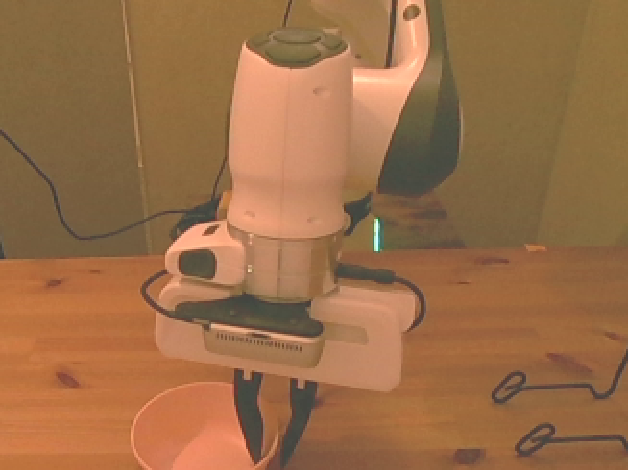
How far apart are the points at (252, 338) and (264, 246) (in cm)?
9.1
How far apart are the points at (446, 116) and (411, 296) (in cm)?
13.7
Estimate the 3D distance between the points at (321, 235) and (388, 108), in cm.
11.6
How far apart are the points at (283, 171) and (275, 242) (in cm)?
5.1
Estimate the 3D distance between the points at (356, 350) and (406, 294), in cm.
5.6
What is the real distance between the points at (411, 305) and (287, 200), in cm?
12.7
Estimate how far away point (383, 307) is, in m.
0.557
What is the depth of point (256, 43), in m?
0.509
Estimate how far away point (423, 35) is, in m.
0.604
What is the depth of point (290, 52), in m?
0.493
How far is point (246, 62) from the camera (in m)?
0.510
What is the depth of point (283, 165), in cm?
50.9
